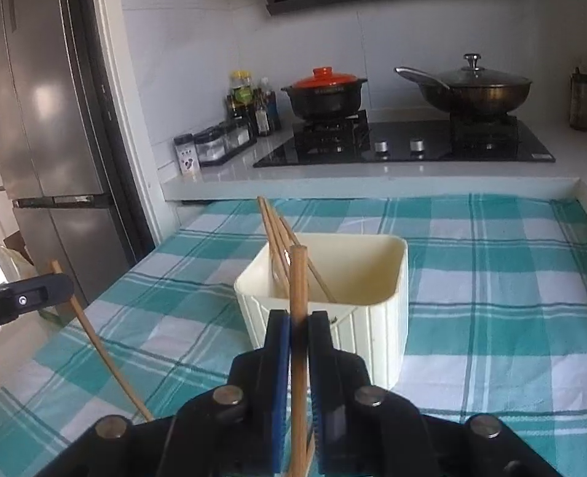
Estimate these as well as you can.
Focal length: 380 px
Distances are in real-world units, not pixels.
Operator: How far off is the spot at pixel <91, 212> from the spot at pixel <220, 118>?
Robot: 21.4in
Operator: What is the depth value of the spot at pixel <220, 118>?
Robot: 49.2in
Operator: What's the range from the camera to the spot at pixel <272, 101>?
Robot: 51.6in
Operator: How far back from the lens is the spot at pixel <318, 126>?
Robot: 41.2in
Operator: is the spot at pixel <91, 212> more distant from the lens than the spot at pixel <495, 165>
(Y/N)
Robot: Y
